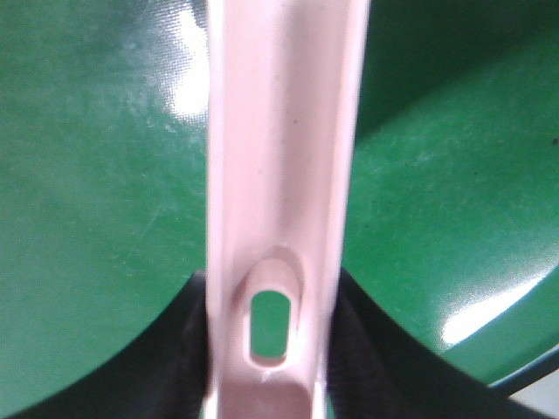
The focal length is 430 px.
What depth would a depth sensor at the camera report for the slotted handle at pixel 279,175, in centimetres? 11.2 centimetres
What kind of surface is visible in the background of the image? The background is a glossy, dark green surface with bright reflections.
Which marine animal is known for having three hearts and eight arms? The octopus
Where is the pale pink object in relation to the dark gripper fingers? The pale pink object is between the two dark gripper fingers.
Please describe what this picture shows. The picture shows a long, pale pink object with an elongated hole near one end, positioned between blurred dark gripper fingers above a shiny green surface.
